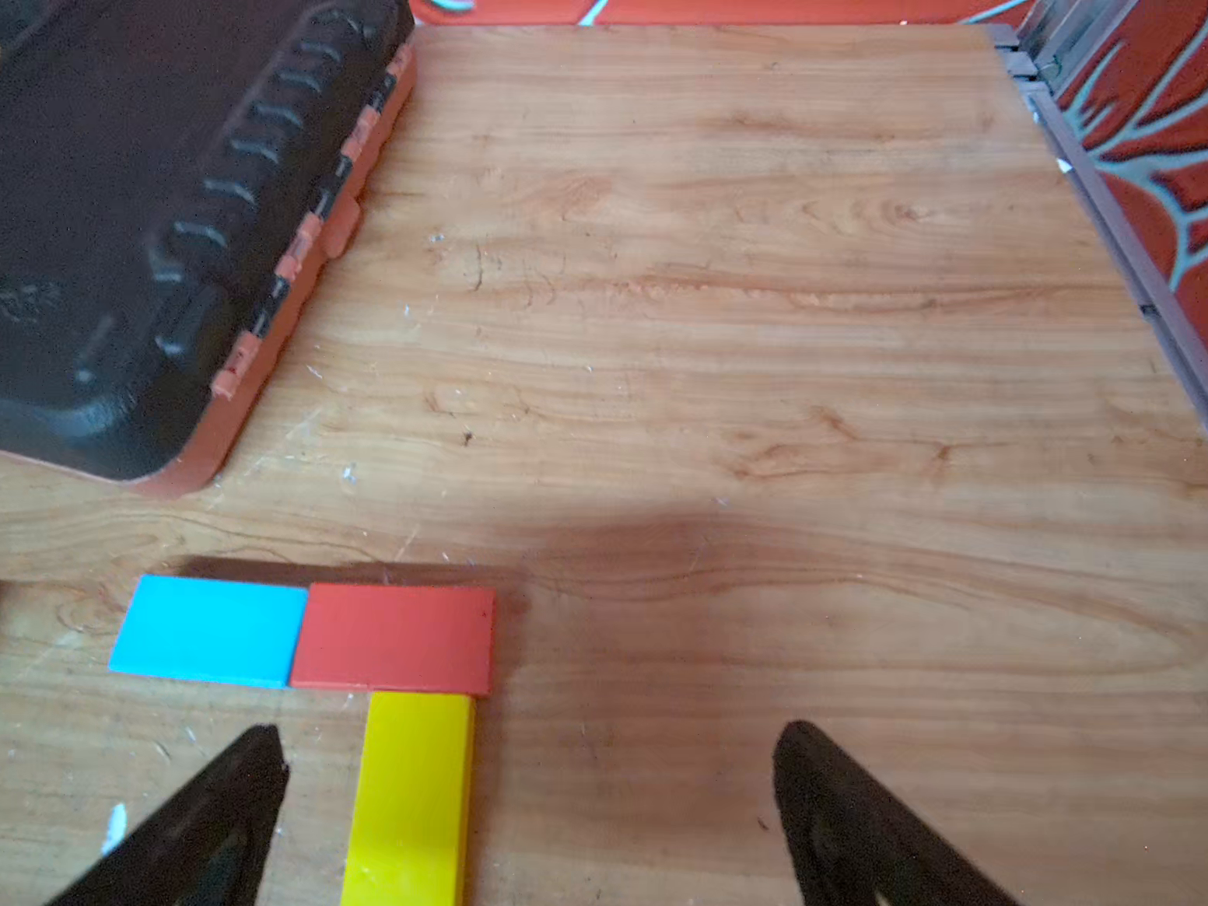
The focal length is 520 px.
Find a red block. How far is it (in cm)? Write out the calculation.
Position in the image: (383, 636)
Edges: (300, 633), (491, 643)
Size in the image = sqrt((491 - 300)^2 + (643 - 633)^2) = 191 px
True size: about 6.1 cm
Distance = focal length * true size / size in the image = 520 * 6.1 / 191 = 16.6 cm
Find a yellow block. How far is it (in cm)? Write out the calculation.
Position in the image: (403, 872)
Edges: (354, 811), (467, 818)
Size in the image = sqrt((467 - 354)^2 + (818 - 811)^2) = 113 px
True size: about 3.2 cm
Distance = focal length * true size / size in the image = 520 * 3.2 / 113 = 14.7 cm
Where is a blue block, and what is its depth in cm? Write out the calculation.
Position in the image: (201, 630)
Edges: (124, 622), (297, 639)
Size in the image = sqrt((297 - 124)^2 + (639 - 622)^2) = 174 px
True size: about 5.7 cm
Distance = focal length * true size / size in the image = 520 * 5.7 / 174 = 17.0 cm
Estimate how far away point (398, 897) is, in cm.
13.8
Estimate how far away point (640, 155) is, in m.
0.28
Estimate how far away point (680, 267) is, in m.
0.25
